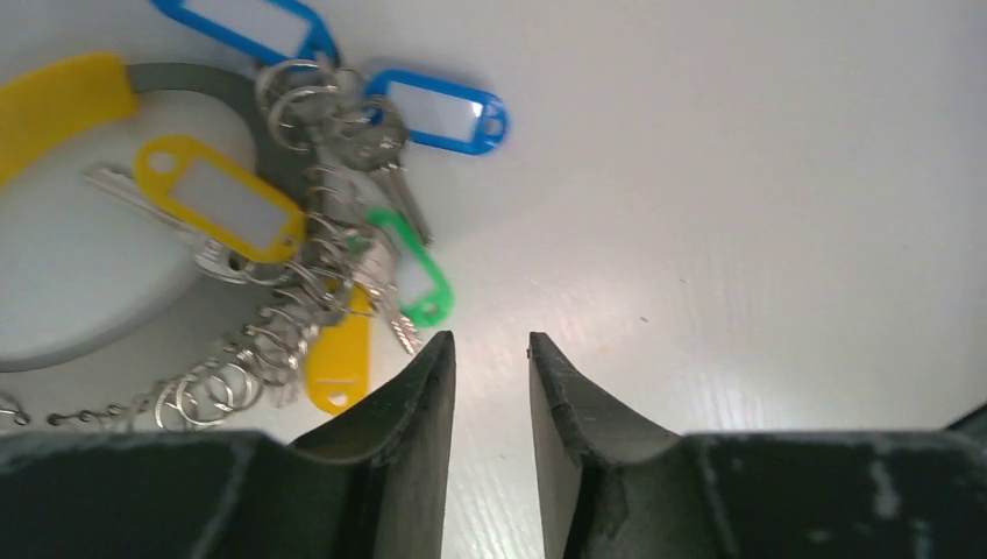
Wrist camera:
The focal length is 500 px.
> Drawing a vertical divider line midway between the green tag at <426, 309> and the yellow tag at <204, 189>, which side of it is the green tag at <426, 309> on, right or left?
Right
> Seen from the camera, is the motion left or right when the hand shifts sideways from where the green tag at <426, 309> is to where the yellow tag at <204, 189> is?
Left
